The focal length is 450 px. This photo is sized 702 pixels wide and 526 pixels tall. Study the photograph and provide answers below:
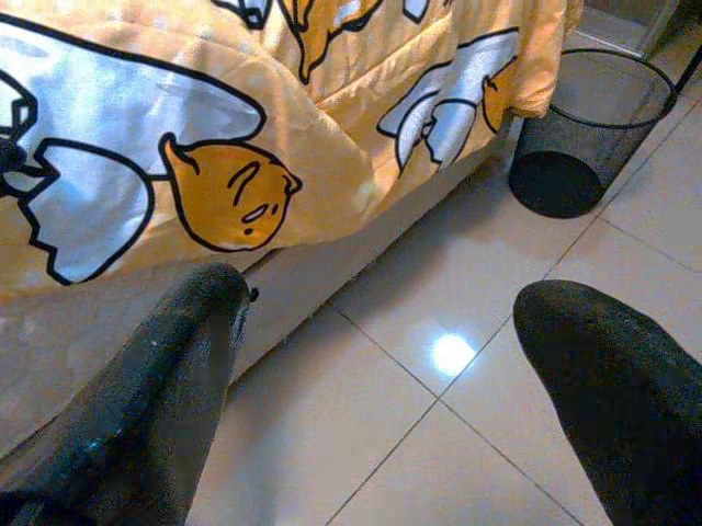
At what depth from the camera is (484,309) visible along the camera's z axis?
82.9 centimetres

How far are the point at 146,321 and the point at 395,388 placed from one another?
0.725 metres

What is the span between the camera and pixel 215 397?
86 mm

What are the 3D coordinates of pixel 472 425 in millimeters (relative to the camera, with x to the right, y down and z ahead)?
(199, 267, 725)

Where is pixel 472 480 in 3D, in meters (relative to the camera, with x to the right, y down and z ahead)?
(0.187, 0.335, 0.681)

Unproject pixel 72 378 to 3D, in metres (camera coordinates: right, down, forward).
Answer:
(-0.272, 0.116, 0.440)

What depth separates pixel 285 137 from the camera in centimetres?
39.8

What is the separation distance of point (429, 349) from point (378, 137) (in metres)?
0.406

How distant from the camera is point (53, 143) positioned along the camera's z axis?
0.304 m

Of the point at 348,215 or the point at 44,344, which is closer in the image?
the point at 44,344

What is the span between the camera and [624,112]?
88.5 cm

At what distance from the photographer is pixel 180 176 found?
1.196 feet

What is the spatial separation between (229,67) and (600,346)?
1.099ft

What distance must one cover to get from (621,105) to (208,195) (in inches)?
34.01

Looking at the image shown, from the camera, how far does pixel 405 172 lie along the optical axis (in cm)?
60.8

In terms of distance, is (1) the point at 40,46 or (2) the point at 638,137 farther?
(2) the point at 638,137

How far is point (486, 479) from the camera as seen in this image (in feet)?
2.231

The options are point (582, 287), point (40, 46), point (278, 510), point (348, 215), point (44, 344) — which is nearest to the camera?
point (582, 287)

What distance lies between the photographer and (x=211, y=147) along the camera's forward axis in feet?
1.203

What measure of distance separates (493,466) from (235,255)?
514 mm

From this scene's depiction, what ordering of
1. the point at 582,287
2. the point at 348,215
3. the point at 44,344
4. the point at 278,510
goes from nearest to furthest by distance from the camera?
1. the point at 582,287
2. the point at 44,344
3. the point at 348,215
4. the point at 278,510

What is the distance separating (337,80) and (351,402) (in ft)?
1.684

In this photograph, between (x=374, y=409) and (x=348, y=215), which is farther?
(x=374, y=409)
